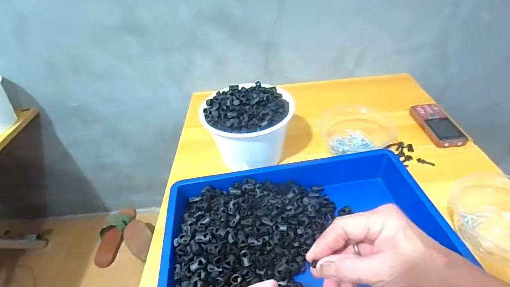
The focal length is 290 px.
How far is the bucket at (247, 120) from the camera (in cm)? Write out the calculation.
Edges: (199, 112), (293, 112)
Actual span ≈ 18.4 cm
Span in the image = 293 − 199 = 94 px
Depth = focal length × actual span / span in the image = 290 × 18.4 / 94 = 56.8 cm
